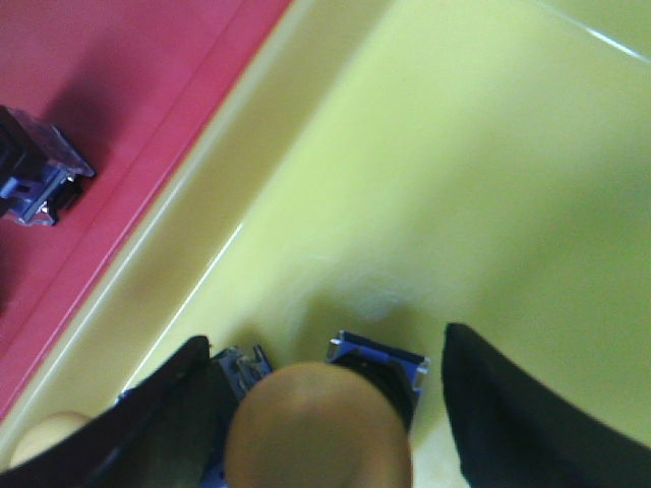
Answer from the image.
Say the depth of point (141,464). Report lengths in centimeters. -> 7.6 cm
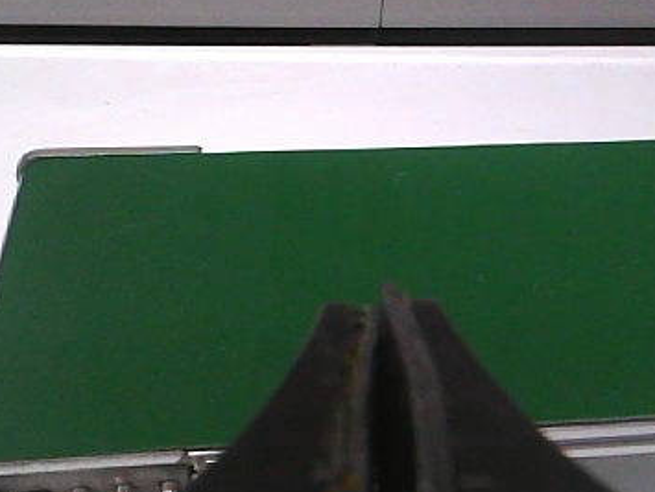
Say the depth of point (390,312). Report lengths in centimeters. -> 11.5 cm
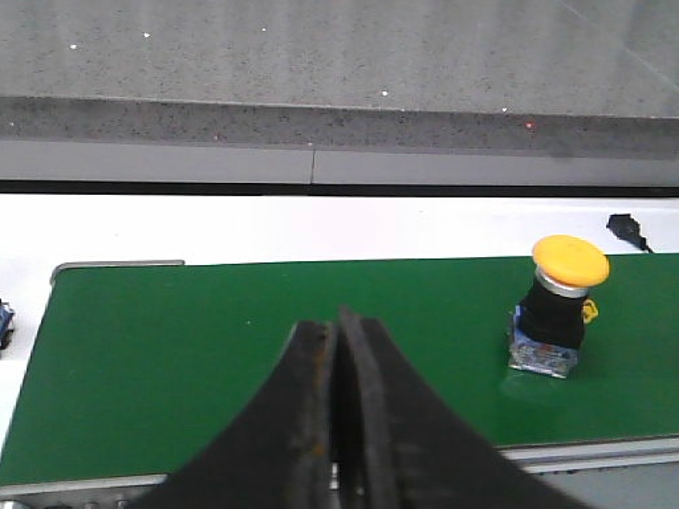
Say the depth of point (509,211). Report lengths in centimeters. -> 63.1 cm
